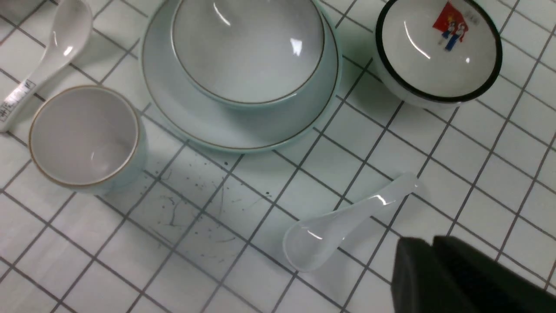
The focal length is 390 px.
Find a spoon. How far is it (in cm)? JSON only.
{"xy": [347, 218], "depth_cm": 36.1}
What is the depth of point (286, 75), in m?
0.347
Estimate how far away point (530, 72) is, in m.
0.446
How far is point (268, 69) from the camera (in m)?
0.347
